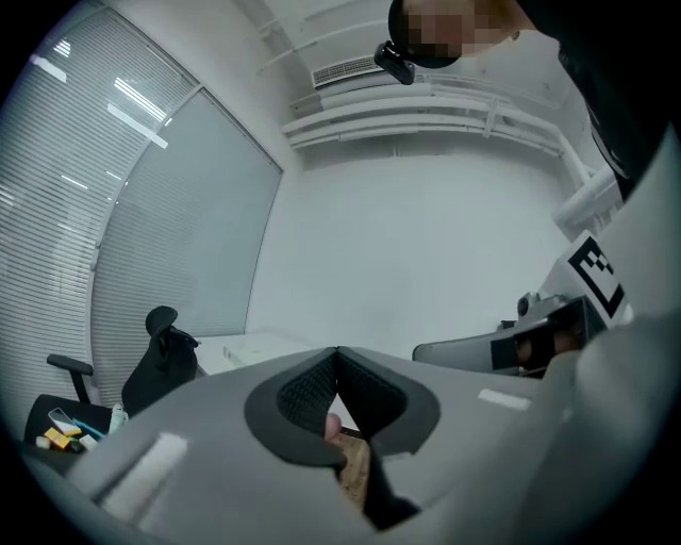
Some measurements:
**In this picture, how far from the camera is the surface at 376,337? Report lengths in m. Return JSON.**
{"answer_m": 1.155}

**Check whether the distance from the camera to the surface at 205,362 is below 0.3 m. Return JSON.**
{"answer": false}

